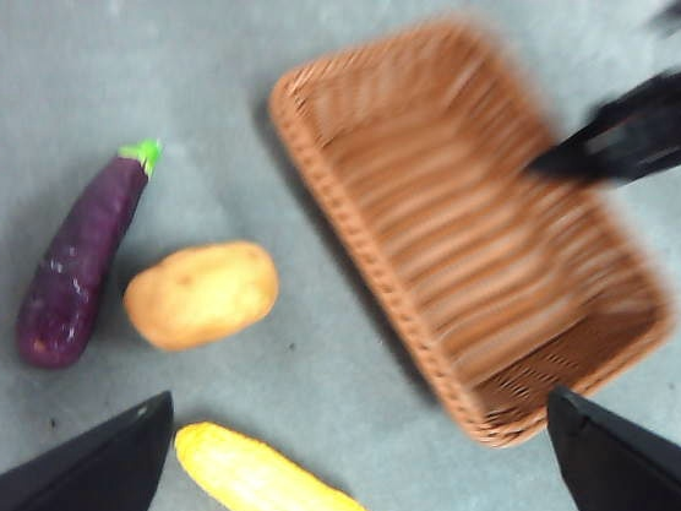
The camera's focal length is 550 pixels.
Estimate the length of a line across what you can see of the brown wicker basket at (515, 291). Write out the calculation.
True size ≈ 30.5 cm
Edges: (350, 50), (586, 393)
Apparent size = √((586 - 350)² + (393 - 50)²) = 416 px
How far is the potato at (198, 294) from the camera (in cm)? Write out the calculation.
True size ≈ 9.1 cm
Edges: (130, 317), (275, 269)
Apparent size = √((275 - 130)² + (317 - 269)²) = 153 px
Distance from the camera = focal length × true size / apparent size = 550 × 9.1 / 153 = 32.7 cm
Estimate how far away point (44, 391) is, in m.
0.32
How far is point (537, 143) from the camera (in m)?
0.45
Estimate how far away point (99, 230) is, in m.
0.33
